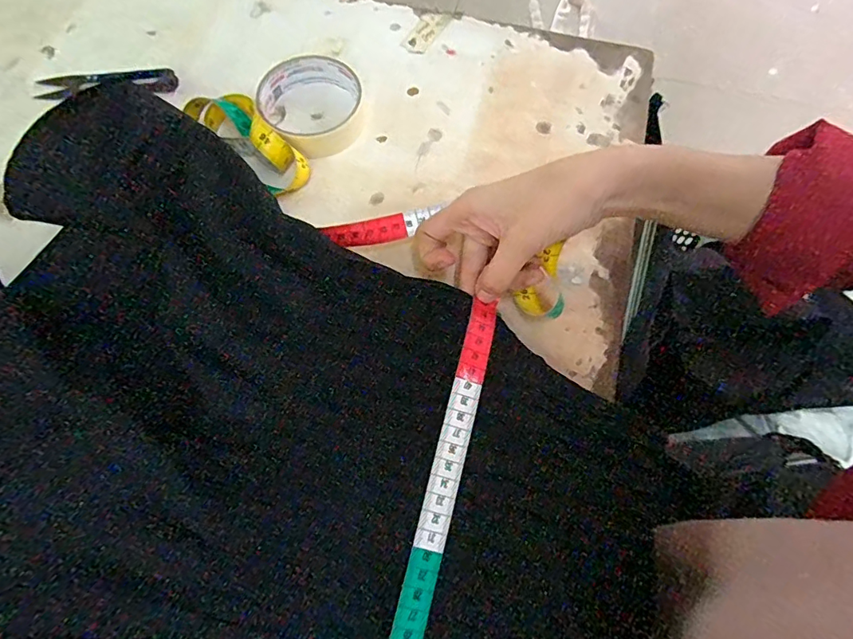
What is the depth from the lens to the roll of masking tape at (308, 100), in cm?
39.2
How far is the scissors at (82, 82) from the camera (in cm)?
41.1
